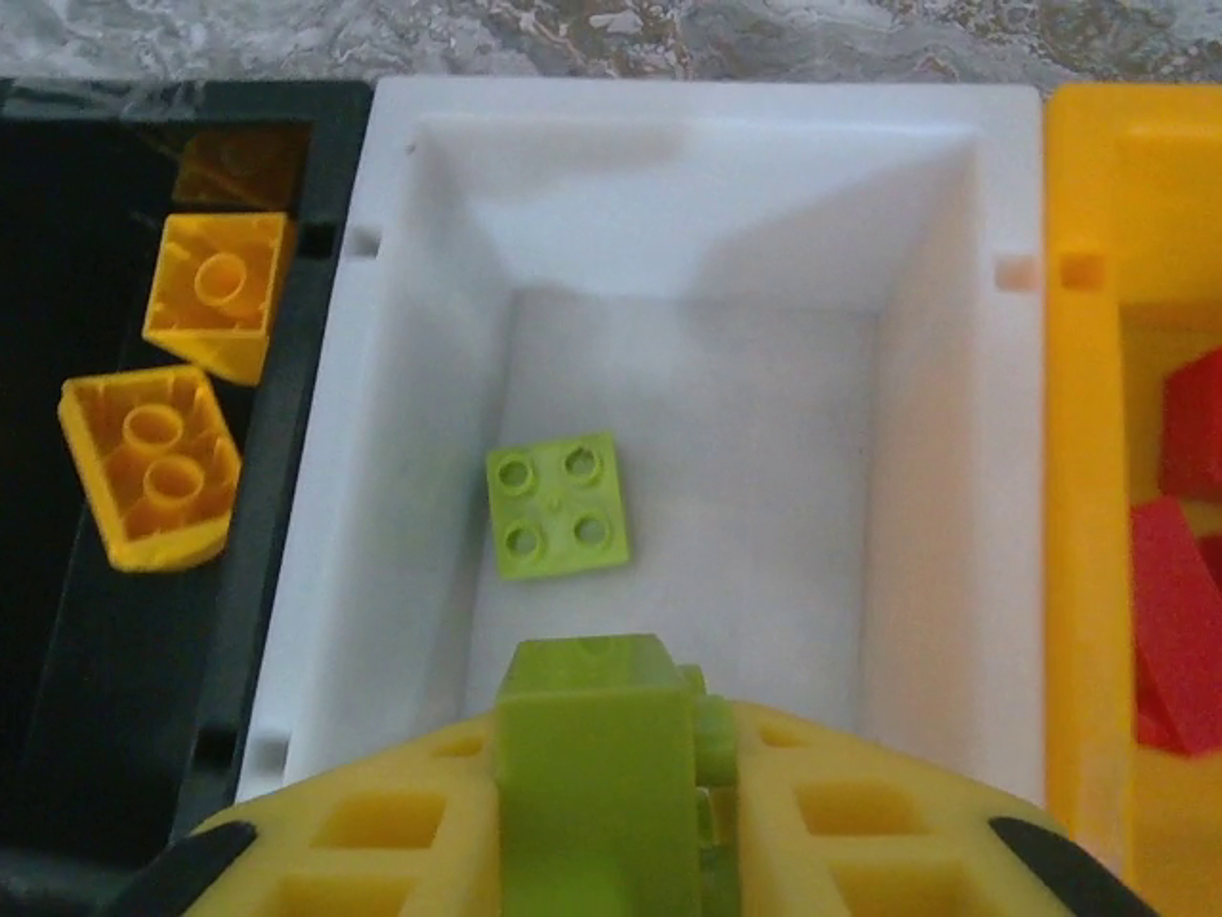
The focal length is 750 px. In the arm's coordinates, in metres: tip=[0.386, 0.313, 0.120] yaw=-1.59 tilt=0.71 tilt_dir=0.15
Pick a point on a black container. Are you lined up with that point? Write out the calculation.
Black container: at (75, 631)
Where the gripper would land if lowered straight down: (622, 741)
Offset right in the image ~ -0.167 m
Offset up in the image ~ 0.020 m
Image right, in the arm's axes = (cos(yaw), sin(yaw)) = (cos(-1.59), sin(-1.59)) = (-0.019, -1.000)
Image up, in the arm's axes = (-sin(yaw), cos(yaw)) = (1.000, -0.019)
Move = offset right * image right + offset up * image up = -0.167 * (-0.019, -1.000) + 0.020 * (1.000, -0.019) = (0.023, 0.167) m
Target = tip + move = (0.386, 0.313) + (0.023, 0.167) = (0.409, 0.480) m
Length of the move = sqrt(0.023**2 + 0.167**2) = 0.169 m
Lined up (within 0.02 m)? 0.169 >= 0.02, so no
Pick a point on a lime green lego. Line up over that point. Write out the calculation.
Lime green lego: at (592, 801)
Where the gripper would land if lowered straight down: (622, 741)
Offset right in the image ~ 0.001 m
Offset up in the image ~ -0.002 m
Image right, in the arm's axes = (cos(yaw), sin(yaw)) = (cos(-1.59), sin(-1.59)) = (-0.019, -1.000)
Image up, in the arm's axes = (-sin(yaw), cos(yaw)) = (1.000, -0.019)
Move = offset right * image right + offset up * image up = 0.001 * (-0.019, -1.000) + (-0.002) * (1.000, -0.019) = (-0.002, -0.001) m
Target = tip + move = (0.386, 0.313) + (-0.002, -0.001) = (0.384, 0.312) m
Length of the move = sqrt((-0.002)**2 + (-0.001)**2) = 0.002 m
Lined up to begin with (within 0.02 m)? 0.002 < 0.02, so yes
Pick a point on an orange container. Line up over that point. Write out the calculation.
Orange container: at (1085, 478)
Where the gripper would land if lowered straight down: (622, 741)
Offset right in the image ~ 0.068 m
Offset up in the image ~ 0.034 m
Image right, in the arm's axes = (cos(yaw), sin(yaw)) = (cos(-1.59), sin(-1.59)) = (-0.019, -1.000)
Image up, in the arm's axes = (-sin(yaw), cos(yaw)) = (1.000, -0.019)
Move = offset right * image right + offset up * image up = 0.068 * (-0.019, -1.000) + 0.034 * (1.000, -0.019) = (0.033, -0.069) m
Target = tip + move = (0.386, 0.313) + (0.033, -0.069) = (0.419, 0.244) m
Length of the move = sqrt(0.033**2 + (-0.069)**2) = 0.076 m
Lined up to begin with (within 0.02 m)? 0.076 >= 0.02, so no
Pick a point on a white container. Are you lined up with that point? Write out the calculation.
White container: at (440, 170)
Where the gripper would land if lowered straight down: (622, 741)
Offset right in the image ~ -0.036 m
Offset up in the image ~ 0.103 m
Image right, in the arm's axes = (cos(yaw), sin(yaw)) = (cos(-1.59), sin(-1.59)) = (-0.019, -1.000)
Image up, in the arm's axes = (-sin(yaw), cos(yaw)) = (1.000, -0.019)
Move = offset right * image right + offset up * image up = -0.036 * (-0.019, -1.000) + 0.103 * (1.000, -0.019) = (0.104, 0.034) m
Target = tip + move = (0.386, 0.313) + (0.104, 0.034) = (0.490, 0.347) m
Length of the move = sqrt(0.104**2 + 0.034**2) = 0.109 m
Lined up (within 0.02 m)? 0.109 >= 0.02, so no
